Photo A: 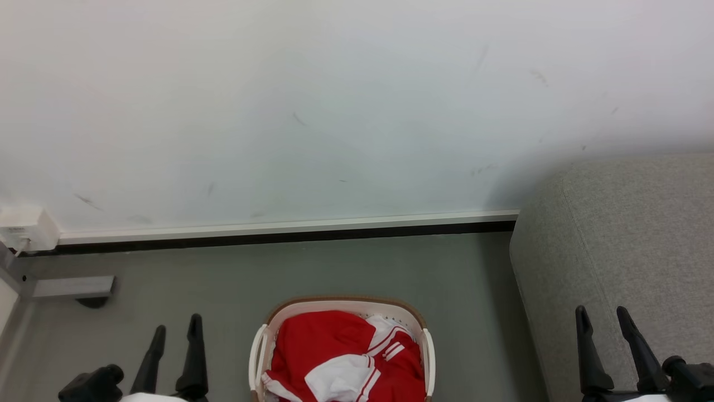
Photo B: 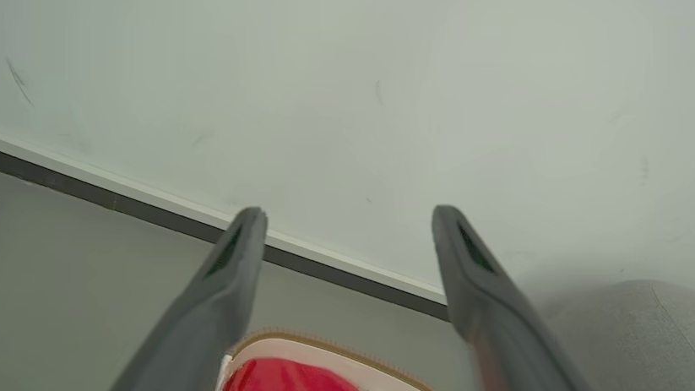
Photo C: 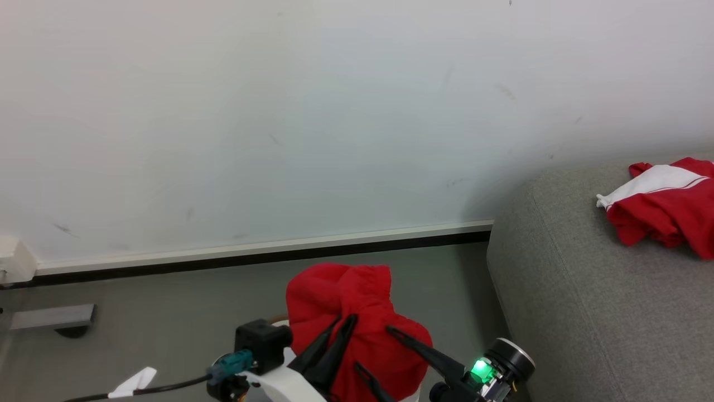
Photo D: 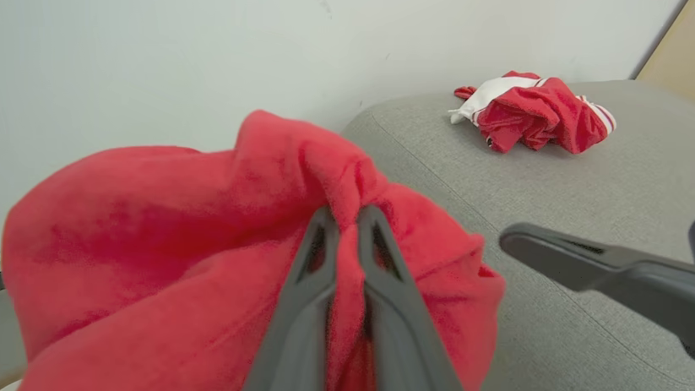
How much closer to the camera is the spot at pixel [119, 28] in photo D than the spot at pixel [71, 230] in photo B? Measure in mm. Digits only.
156
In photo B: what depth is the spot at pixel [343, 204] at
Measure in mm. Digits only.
681
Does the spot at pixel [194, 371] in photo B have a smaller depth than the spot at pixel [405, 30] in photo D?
yes
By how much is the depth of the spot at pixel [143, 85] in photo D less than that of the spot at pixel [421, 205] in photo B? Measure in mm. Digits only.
149
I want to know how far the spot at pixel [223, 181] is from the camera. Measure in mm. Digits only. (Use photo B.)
659
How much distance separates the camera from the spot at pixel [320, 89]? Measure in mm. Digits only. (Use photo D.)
708
